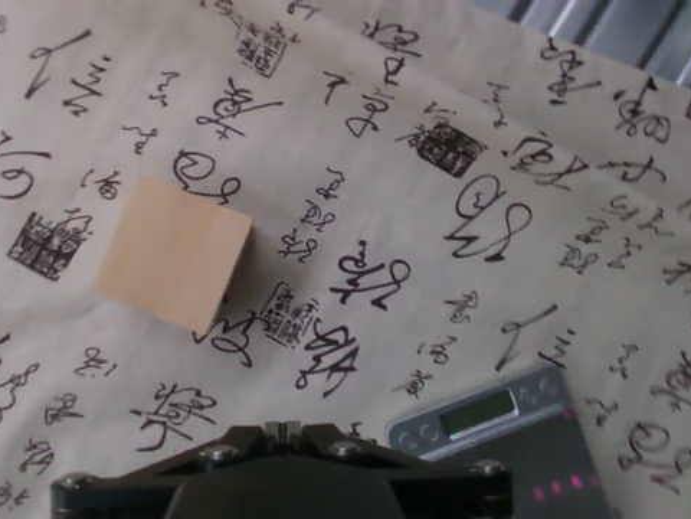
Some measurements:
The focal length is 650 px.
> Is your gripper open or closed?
It looks closed.
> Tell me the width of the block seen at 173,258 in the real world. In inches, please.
around 2.4 inches
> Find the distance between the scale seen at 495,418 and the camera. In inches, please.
around 13.8 inches
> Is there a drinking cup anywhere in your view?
No, there is no drinking cup in view.
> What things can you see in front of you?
I can see a tan block, a grey device with a small display, a cloth printed with dark script, some ridged metal at the top right, and my black gripper.
